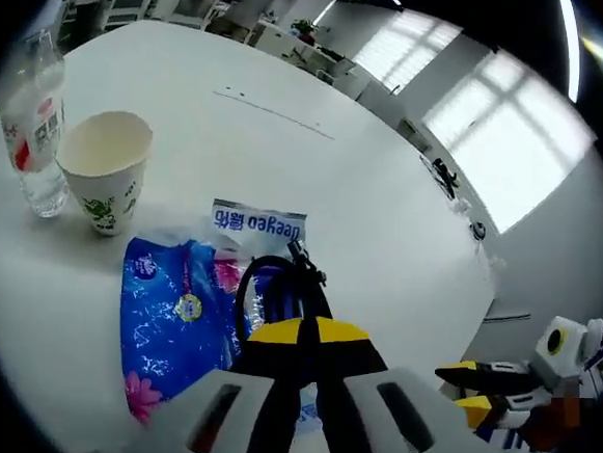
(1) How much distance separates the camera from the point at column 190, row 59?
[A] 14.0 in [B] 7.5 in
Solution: A
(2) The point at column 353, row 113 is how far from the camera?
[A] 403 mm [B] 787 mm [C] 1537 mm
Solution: B
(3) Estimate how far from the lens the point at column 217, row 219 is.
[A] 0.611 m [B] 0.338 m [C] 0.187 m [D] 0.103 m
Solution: C
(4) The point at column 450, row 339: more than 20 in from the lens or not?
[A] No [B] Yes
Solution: A
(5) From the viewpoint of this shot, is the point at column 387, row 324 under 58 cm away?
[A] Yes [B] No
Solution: A
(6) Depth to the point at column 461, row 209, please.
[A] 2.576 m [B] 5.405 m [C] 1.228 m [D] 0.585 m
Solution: C
